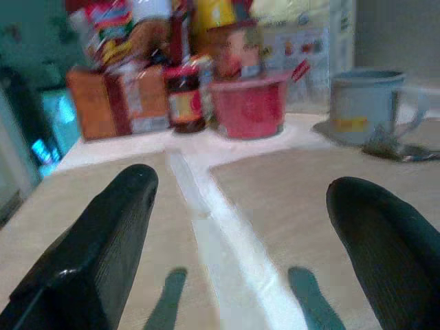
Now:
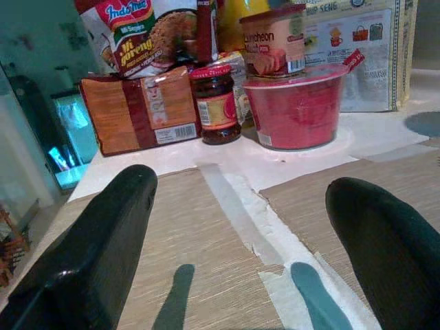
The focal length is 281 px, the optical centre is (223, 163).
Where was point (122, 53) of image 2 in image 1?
[104, 51]
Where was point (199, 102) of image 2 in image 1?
[170, 97]
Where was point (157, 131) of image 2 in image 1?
[133, 121]
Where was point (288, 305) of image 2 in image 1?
[205, 235]
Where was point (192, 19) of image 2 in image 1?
[166, 26]
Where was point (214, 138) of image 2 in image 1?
[181, 128]
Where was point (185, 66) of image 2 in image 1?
[160, 65]
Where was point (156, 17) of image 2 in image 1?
[135, 22]
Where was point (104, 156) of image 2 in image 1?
[85, 141]
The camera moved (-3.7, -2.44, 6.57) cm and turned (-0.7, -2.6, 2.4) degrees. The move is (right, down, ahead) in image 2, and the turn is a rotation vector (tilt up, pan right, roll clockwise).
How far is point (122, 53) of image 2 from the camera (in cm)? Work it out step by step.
Same point in image 1: (104, 51)
Lens distortion: small
Without the rotation = (104, 51) rotated by (0.7, 2.6, -2.4) degrees = (114, 54)
Parallax in x = 114 - 122 = -8 px, too small to triangulate
Depth by eye ≈ 39.4 cm
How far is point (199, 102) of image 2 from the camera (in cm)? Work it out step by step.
Same point in image 1: (170, 97)
Lens distortion: small
Without the rotation = (170, 97) rotated by (0.7, 2.6, -2.4) degrees = (180, 96)
Parallax in x = 180 - 199 = -19 px
Pixels from centre = 180 - 223 = -43 px
Depth = (focal length × move right - pixels from centre × move ahead) / parallax = (281 × (-3.7) - (-43) × 6.57) / (-19) = (-1039.7 - (-282.51)) / (-19) = -757.19 / (-19) = 39.9 cm
